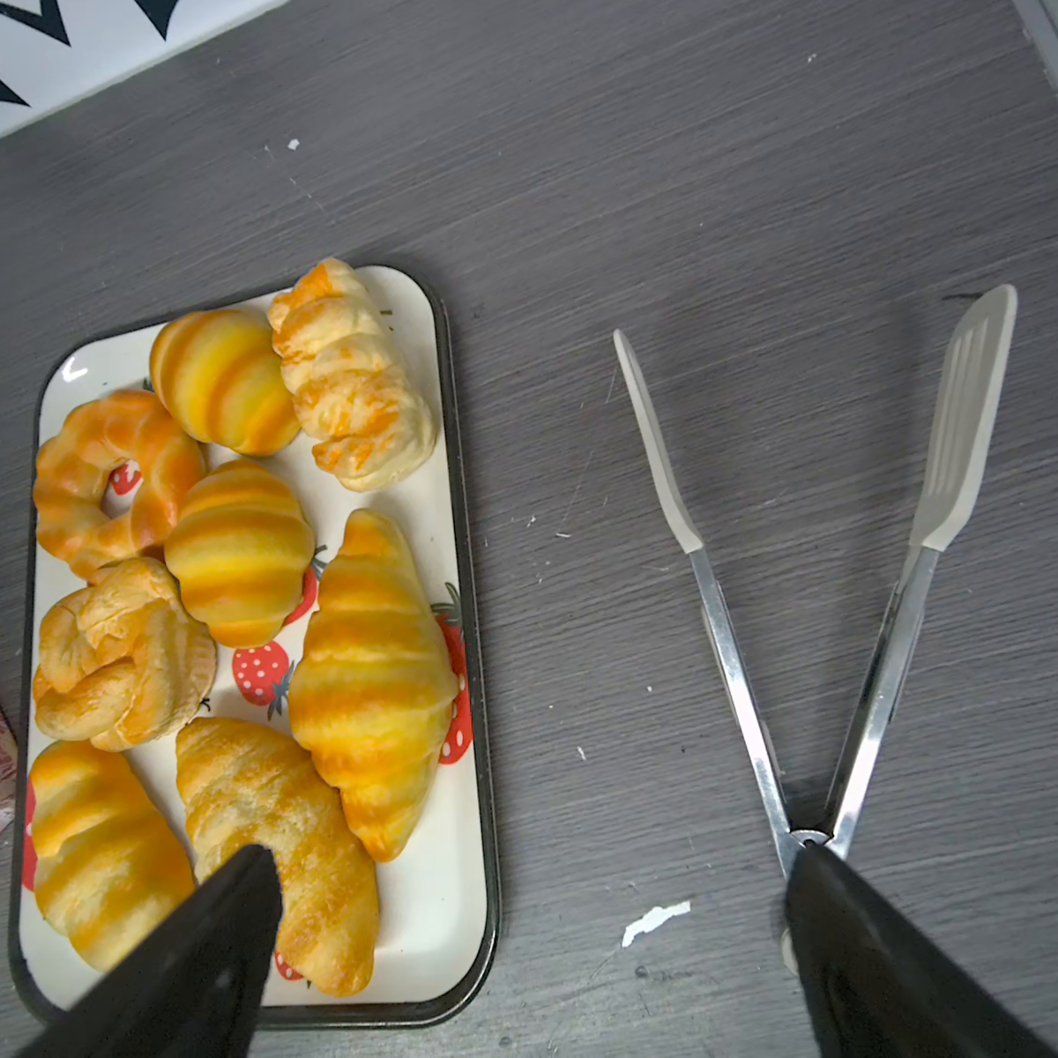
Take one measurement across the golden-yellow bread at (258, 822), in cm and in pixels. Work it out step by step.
Physical span ≈ 14.0 cm
Opposite edges: (189, 725), (369, 978)
Apparent span = √((369 − 189)² + (978 − 725)²) = 310 px
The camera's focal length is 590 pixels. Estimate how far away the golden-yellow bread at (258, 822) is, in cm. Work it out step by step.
Distance = focal length × physical span / apparent span = 590 × 14.0 / 310 = 26.6 cm
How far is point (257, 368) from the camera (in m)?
0.308
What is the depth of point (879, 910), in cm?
7.2
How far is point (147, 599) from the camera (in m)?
0.303
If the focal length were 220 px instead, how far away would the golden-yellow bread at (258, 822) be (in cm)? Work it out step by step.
Distance = focal length × physical span / apparent span = 220 × 14.0 / 310 = 9.9 cm
